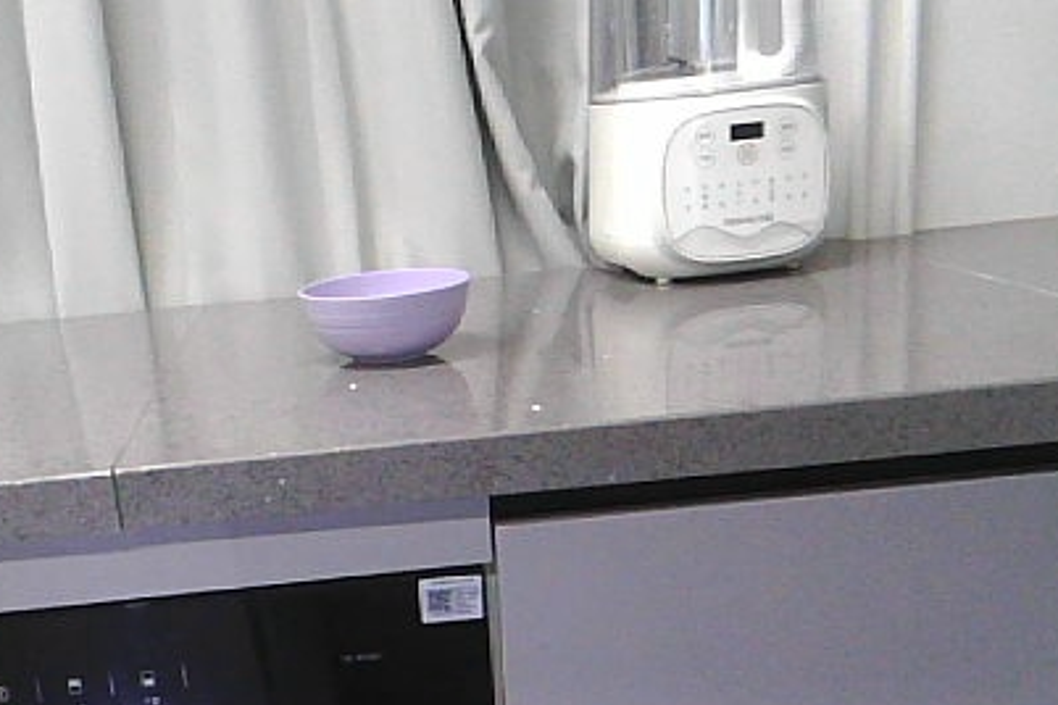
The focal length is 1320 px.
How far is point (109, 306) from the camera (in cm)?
141.4
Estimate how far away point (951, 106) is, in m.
1.366
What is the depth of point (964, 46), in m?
1.348
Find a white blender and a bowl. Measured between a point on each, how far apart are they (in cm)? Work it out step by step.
White blender: pixel (711, 156), depth ≈ 116.9 cm
Bowl: pixel (388, 314), depth ≈ 96.9 cm
Offset across the image ≈ 33.7 cm
Depth offset = 116.9 - 96.9 = 20.0 cm
Straight-line distance = √(offset across the image² + depth offset²) = √(33.7² + 20.0²) = 39.2 cm
